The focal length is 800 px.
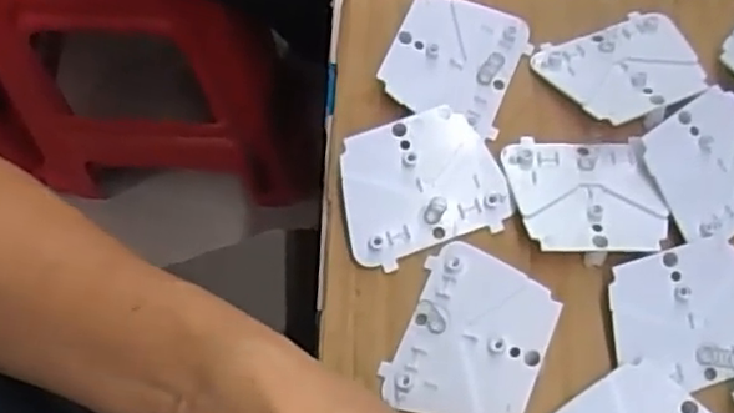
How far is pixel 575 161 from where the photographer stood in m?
0.403

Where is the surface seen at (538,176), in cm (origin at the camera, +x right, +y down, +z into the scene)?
(8.7, -1.5, 40.0)

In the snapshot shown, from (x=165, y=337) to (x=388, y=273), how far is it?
13.2 cm

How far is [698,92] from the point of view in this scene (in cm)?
40.8

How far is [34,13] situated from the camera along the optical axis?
830 mm

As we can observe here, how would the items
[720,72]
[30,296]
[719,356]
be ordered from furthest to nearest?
[720,72]
[719,356]
[30,296]

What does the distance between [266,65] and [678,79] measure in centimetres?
52.4

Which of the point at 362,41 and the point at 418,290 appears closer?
the point at 418,290

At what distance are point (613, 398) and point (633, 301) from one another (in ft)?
0.152

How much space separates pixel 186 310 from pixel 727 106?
0.949ft

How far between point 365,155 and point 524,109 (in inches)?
3.52

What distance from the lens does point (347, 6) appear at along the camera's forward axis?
45.9 centimetres

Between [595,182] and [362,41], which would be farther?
[362,41]

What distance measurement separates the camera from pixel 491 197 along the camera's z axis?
1.304 feet

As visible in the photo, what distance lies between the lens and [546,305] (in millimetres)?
364

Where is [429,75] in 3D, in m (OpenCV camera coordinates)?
(0.033, -0.068, 0.419)

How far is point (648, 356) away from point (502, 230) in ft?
0.297

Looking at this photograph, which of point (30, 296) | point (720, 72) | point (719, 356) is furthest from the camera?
point (720, 72)

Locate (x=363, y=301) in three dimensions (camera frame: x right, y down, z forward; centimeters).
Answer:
(-0.1, 4.6, 38.9)

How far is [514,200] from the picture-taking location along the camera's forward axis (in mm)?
395

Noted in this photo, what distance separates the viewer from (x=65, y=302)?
0.999ft

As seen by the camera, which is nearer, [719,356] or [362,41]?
[719,356]

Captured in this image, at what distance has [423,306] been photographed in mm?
380
